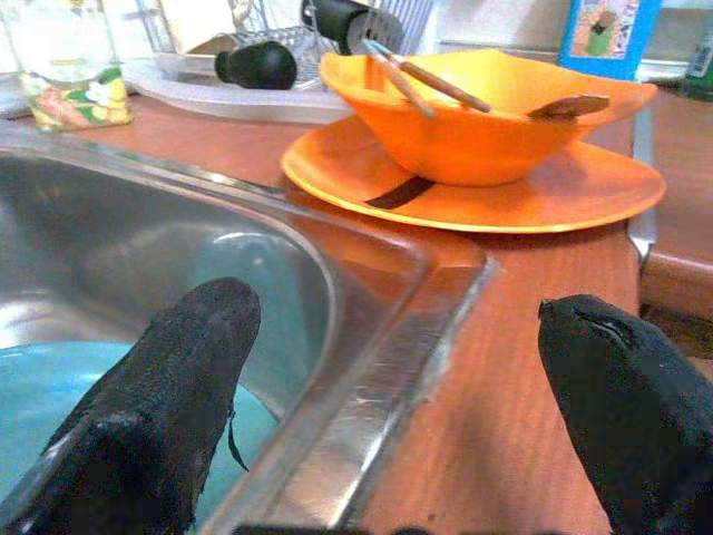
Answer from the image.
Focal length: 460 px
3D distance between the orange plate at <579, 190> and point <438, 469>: 21.4 centimeters
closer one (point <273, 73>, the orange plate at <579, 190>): the orange plate at <579, 190>
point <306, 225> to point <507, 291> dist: 10.7 centimeters
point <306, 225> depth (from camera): 23.8 centimeters
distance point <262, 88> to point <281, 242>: 22.8 centimeters
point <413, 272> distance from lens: 20.2 centimeters
